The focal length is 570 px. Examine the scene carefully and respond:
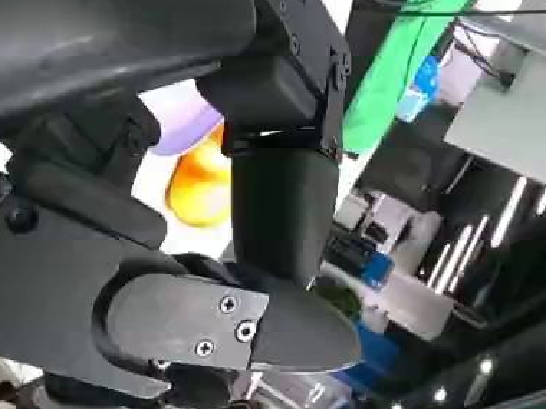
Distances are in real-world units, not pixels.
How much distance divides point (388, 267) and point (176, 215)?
4.558m

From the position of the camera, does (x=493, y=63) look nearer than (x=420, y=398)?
Yes

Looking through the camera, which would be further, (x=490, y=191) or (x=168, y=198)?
(x=490, y=191)

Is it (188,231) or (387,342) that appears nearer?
(188,231)

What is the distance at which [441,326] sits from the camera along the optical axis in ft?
15.752

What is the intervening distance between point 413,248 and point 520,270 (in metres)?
0.881

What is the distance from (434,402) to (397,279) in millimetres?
1039

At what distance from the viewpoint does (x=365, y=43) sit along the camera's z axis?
0.779 m

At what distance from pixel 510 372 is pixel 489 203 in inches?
100.08

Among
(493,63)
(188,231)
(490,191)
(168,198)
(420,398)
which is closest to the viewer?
(168,198)

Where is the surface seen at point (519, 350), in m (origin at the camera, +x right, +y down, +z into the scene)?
(1.628, 0.973, 3.763)

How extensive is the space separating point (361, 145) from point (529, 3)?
2.535 feet

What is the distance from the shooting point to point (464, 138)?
1.187m

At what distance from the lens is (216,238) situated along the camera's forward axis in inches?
27.05

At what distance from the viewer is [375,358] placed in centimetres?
496.7

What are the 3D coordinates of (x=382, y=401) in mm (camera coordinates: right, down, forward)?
(950, 1711, 4933)

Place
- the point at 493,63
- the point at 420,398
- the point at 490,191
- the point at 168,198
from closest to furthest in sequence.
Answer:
the point at 168,198
the point at 493,63
the point at 490,191
the point at 420,398

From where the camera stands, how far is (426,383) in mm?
4788

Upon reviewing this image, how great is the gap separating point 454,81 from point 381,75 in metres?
2.021

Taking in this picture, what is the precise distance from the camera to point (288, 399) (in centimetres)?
490.1

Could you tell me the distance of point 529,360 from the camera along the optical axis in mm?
3781

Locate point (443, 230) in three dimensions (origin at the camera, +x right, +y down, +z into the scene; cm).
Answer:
(148.5, 22.5, 497.2)

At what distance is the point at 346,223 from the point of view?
198.66 inches
